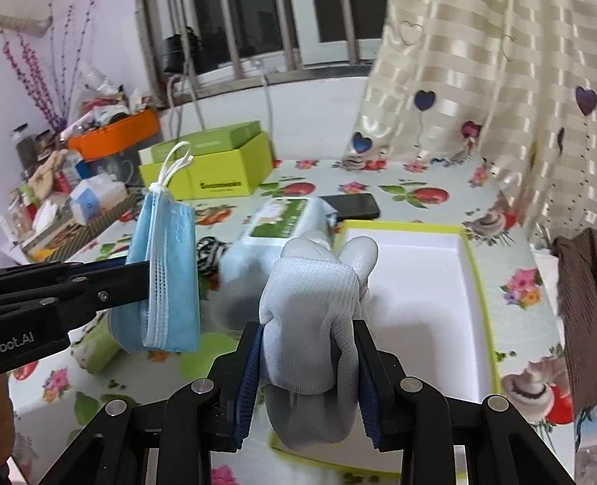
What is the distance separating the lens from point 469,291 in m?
0.27

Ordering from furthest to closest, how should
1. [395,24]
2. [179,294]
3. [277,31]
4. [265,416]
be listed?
1. [277,31]
2. [395,24]
3. [265,416]
4. [179,294]

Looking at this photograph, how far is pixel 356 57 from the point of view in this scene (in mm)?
522

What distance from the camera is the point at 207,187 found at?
57.5 centimetres

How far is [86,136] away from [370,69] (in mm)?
723

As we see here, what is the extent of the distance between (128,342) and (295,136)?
2.018ft

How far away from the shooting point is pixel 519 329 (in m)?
0.22

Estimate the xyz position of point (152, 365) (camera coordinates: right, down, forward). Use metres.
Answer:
(-0.151, 0.125, 0.258)

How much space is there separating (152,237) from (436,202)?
44.1cm

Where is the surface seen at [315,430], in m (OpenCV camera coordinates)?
(0.006, 0.068, 0.091)

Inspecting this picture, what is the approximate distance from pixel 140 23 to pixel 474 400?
1.05m

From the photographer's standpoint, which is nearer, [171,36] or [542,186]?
[542,186]

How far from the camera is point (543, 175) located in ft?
1.35

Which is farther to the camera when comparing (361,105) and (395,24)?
(361,105)

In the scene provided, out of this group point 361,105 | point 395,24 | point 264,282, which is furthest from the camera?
point 361,105

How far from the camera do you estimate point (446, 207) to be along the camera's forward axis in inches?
16.96

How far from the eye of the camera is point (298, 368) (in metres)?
0.10

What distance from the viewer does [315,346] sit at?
0.10 metres

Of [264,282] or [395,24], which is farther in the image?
[395,24]

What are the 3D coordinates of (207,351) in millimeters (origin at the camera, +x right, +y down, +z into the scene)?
(-67, 79, 197)

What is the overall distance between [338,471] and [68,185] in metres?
1.00

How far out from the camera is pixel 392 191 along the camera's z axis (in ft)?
1.66

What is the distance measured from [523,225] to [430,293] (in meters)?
0.41
